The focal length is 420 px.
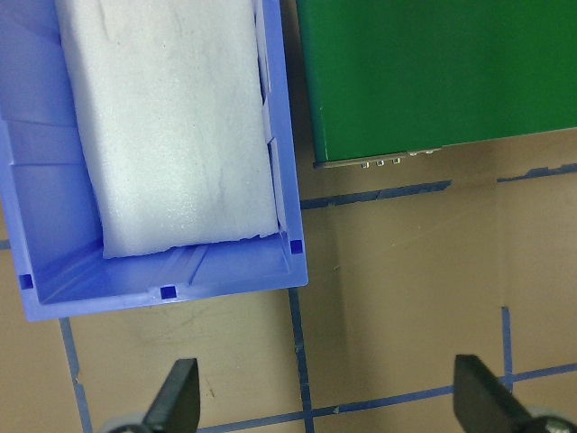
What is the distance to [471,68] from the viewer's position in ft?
1.185

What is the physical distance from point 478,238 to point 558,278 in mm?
111

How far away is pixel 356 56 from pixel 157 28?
178mm

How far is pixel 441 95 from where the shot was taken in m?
0.362

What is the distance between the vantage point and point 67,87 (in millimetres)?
371

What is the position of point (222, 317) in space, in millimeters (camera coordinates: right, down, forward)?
(-74, 107, 450)

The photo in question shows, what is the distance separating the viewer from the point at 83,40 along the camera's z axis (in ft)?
1.202

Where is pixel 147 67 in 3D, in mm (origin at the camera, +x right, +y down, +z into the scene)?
(-128, -135, 374)

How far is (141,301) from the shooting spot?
0.977 ft

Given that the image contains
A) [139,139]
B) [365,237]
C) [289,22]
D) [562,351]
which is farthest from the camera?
[562,351]

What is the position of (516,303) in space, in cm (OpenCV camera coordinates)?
(25.8, 9.8, 47.8)

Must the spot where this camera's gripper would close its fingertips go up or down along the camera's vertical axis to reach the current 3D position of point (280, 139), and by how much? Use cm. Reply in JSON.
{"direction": "up", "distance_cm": 11.3}

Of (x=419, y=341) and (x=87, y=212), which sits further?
(x=419, y=341)

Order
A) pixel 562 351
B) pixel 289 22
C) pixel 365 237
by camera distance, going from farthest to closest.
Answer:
1. pixel 562 351
2. pixel 365 237
3. pixel 289 22

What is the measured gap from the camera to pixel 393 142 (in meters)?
0.363

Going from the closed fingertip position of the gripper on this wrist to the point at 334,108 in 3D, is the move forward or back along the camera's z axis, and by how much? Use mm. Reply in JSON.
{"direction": "forward", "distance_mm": 195}

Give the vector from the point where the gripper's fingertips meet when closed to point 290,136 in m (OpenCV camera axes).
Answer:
(-0.013, -0.115, 0.134)

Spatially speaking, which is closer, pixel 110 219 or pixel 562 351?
pixel 110 219

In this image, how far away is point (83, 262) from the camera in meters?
0.363

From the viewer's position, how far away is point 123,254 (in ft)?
1.291

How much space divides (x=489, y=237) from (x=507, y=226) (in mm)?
23

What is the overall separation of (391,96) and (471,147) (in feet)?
0.465

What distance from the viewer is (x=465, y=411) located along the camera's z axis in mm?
136

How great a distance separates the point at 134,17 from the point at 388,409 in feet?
1.586

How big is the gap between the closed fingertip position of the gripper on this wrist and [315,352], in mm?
318

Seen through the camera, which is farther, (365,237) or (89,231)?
(365,237)

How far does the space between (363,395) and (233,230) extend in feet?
0.815
